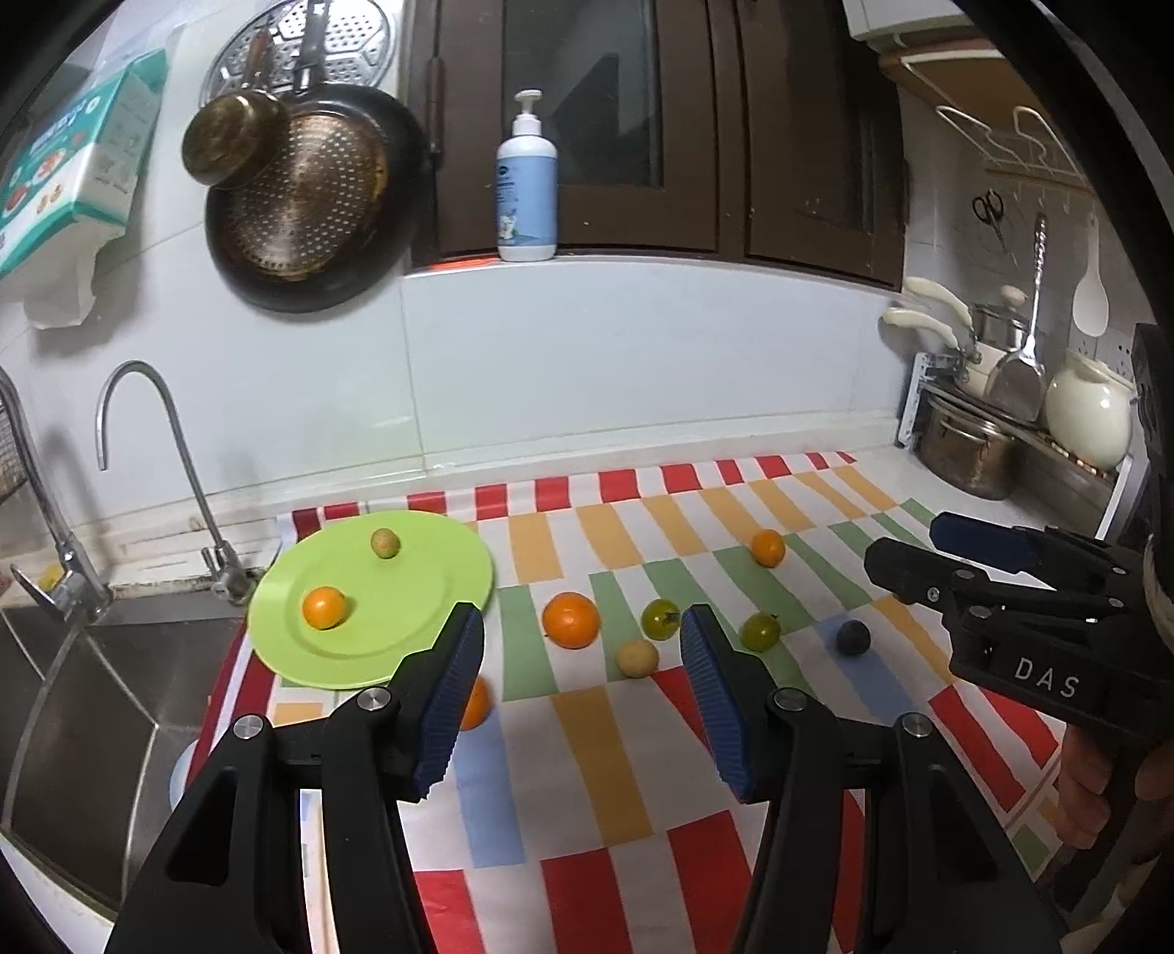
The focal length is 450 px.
Prompt: In this gripper camera view, is the small round orange fruit at (569, 617) too wide to fit between fingers that open to 2 centimetres?
1. Yes 2. No
Response: 1

Prompt: Horizontally, relative to the smaller tan-brown round fruit at (637, 657), is the green plate at (401, 601) left or right in the picture?
1. right 2. left
Response: 2

Prompt: i want the smaller tan-brown round fruit at (637, 657) where the small round orange fruit at (569, 617) is. how far left/right, up/down and forward/back in camera terms?
1. right by 4.5 centimetres, up by 2.3 centimetres and forward by 1.6 centimetres 2. left by 4.5 centimetres, up by 2.3 centimetres and forward by 1.6 centimetres 3. left by 4.5 centimetres, down by 2.3 centimetres and forward by 1.6 centimetres 4. right by 4.5 centimetres, down by 2.3 centimetres and forward by 1.6 centimetres
Response: 2

